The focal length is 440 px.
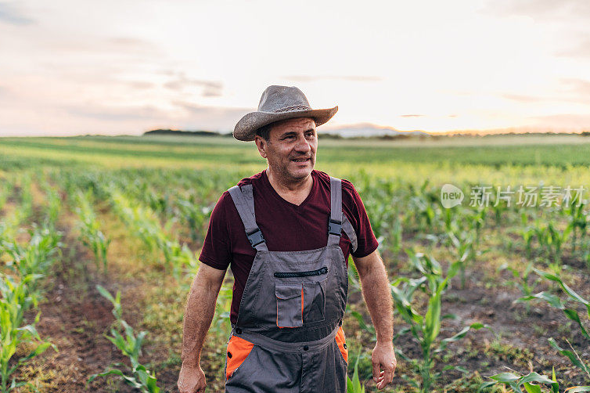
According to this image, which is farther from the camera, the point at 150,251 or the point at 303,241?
the point at 150,251

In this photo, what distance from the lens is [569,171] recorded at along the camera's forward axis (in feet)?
45.7

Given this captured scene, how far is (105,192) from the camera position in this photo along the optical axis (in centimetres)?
1322

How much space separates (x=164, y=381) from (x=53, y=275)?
12.9 feet

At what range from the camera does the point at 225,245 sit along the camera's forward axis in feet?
6.37

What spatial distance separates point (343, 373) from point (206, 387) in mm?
1934

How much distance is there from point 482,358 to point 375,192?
6.91 metres

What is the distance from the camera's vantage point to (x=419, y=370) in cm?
364

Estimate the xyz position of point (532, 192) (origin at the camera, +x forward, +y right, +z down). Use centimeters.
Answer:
(900, 494, -9)

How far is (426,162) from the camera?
83.0 ft

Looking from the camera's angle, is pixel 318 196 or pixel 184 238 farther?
pixel 184 238

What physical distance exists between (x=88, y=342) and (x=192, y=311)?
3.26m

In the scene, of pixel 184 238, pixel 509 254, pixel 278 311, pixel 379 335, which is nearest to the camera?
pixel 278 311

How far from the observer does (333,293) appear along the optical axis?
1.98m

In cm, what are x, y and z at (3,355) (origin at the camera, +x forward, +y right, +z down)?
(323, -214, 116)

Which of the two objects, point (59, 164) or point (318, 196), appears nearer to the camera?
point (318, 196)

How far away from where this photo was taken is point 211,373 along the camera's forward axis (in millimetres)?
3868

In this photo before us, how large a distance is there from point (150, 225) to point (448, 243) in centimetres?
491

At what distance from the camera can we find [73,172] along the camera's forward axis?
2263cm

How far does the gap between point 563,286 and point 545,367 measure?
113 centimetres

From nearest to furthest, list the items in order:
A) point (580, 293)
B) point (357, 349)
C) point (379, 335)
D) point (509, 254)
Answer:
point (379, 335), point (357, 349), point (580, 293), point (509, 254)

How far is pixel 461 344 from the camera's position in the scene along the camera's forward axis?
4.26 m

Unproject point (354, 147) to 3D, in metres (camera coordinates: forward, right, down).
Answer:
(49.71, 6.84, -5.59)
